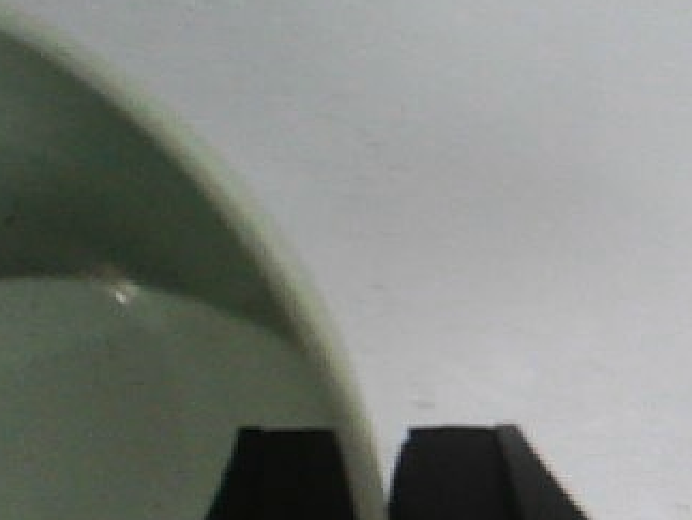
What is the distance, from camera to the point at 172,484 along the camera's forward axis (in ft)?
0.568

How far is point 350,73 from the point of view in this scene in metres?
0.214

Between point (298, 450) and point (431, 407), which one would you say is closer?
point (298, 450)

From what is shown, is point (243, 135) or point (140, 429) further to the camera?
point (243, 135)

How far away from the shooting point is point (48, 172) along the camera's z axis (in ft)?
0.530

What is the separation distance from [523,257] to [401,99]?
0.134ft

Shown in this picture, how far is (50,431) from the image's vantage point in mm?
173

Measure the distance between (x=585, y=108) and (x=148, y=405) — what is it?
0.105 meters

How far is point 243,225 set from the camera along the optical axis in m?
0.209

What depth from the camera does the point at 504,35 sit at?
8.38 inches

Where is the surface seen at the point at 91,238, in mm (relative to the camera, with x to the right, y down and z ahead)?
(-41, -4, 171)

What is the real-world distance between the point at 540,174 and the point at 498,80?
21 mm

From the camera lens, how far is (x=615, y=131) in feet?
0.701

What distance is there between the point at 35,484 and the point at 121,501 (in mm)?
14

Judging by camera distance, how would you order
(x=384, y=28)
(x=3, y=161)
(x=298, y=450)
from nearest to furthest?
(x=298, y=450) < (x=3, y=161) < (x=384, y=28)

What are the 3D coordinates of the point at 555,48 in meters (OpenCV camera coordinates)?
(0.043, -0.043, 0.213)

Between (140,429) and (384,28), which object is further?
(384,28)

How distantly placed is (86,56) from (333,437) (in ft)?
0.425

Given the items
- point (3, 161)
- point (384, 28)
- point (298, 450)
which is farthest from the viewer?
point (384, 28)

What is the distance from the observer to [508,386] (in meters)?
0.216

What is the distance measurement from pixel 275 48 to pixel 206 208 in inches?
1.44

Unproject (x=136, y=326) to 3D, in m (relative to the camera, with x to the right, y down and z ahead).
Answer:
(-0.035, 0.011, 0.176)

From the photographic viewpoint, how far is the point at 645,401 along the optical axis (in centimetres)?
21.6
